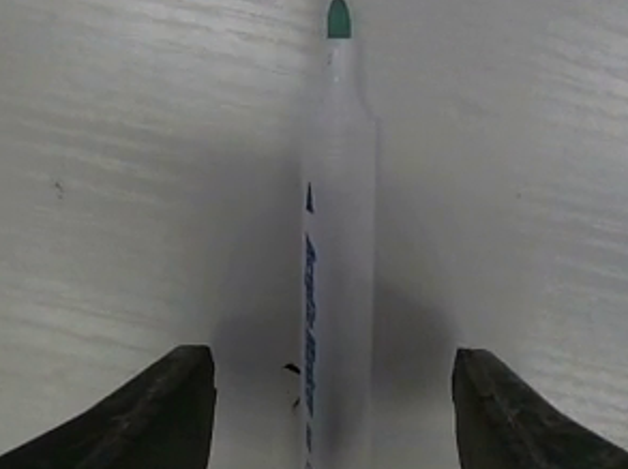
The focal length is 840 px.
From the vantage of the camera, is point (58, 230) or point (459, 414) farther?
point (58, 230)

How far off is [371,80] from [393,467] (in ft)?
0.245

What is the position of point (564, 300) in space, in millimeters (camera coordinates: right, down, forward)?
(46, 12, 152)

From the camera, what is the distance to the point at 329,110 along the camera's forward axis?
0.146 metres

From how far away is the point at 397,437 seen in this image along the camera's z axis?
0.528ft

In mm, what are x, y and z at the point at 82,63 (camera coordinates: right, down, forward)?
(-39, -29, 147)

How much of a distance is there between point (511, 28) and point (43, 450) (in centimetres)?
9.8

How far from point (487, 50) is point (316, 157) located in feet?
0.113

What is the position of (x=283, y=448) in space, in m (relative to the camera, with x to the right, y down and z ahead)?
(-0.006, 0.042, 0.163)

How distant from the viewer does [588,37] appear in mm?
140

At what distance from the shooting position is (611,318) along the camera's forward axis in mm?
152

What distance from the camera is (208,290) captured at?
0.511ft

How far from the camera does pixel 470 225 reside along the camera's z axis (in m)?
0.149

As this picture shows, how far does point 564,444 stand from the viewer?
9.4cm

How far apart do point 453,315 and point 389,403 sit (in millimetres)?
21

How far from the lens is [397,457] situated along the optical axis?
0.531 ft

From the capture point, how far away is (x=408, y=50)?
0.143 metres

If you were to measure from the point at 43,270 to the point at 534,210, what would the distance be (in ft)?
0.295

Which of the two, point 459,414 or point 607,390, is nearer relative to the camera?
point 459,414

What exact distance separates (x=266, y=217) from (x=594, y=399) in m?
0.071
